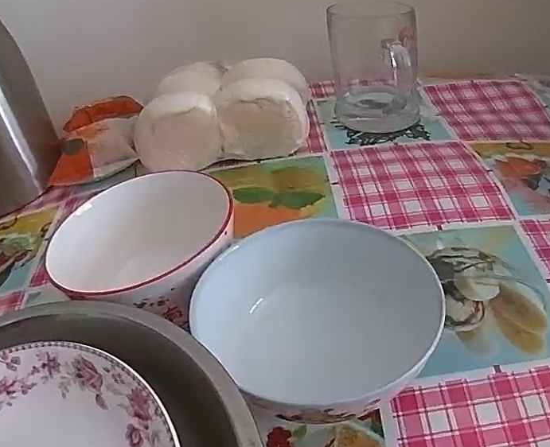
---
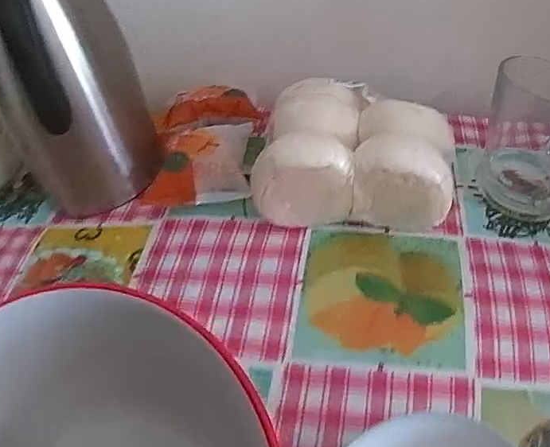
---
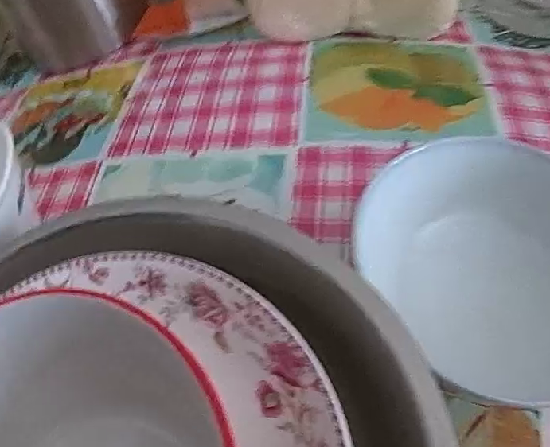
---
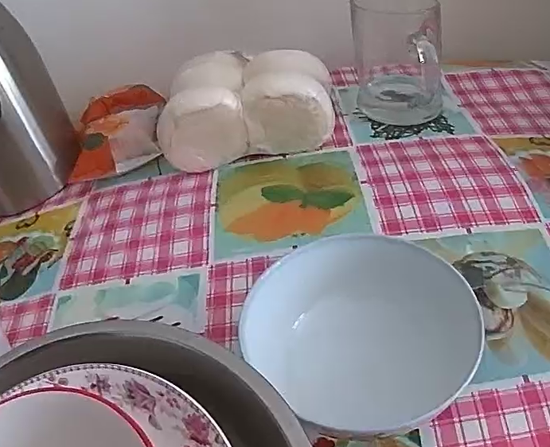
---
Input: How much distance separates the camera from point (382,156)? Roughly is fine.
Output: around 16 inches
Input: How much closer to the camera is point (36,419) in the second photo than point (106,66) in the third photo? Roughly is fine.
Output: 10 inches
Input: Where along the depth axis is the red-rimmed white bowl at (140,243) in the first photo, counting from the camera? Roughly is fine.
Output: around 12 inches
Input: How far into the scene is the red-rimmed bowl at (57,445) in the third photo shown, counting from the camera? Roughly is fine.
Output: around 6 inches
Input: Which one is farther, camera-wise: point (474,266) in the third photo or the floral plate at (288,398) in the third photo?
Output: point (474,266) in the third photo
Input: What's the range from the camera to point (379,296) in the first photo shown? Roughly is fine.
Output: around 9 inches
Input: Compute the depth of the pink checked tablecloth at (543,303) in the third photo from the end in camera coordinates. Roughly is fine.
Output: around 12 inches
